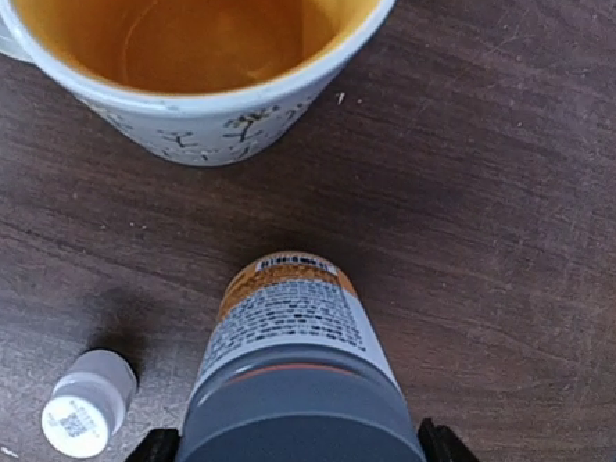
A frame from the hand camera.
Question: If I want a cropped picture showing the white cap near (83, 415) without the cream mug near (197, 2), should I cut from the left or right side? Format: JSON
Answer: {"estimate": "right"}

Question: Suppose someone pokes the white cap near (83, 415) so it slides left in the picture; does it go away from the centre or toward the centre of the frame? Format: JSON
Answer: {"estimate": "away from the centre"}

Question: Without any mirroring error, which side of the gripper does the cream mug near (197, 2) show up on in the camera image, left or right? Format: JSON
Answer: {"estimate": "left"}

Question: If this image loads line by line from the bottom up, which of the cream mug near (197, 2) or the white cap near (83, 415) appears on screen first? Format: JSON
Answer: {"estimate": "the white cap"}

